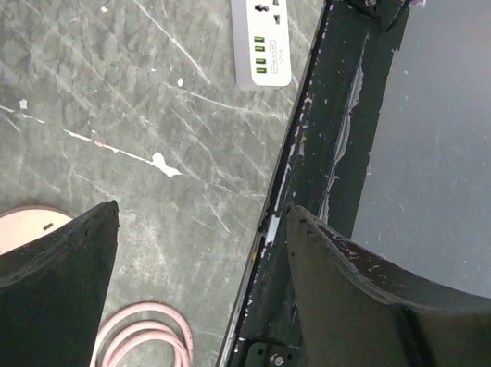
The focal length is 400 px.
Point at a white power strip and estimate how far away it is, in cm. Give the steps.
Location: (258, 3)
Opposite edges: (231, 15), (287, 11)
Size in the image = √((287 - 231)² + (15 - 11)²) = 56 px
Physical size ≈ 5.7 cm
Distance = focal length × physical size / size in the image = 400 × 5.7 / 56 = 40.7 cm
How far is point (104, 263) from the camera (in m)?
0.13
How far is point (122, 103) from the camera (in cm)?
36.9
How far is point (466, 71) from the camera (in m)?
0.60
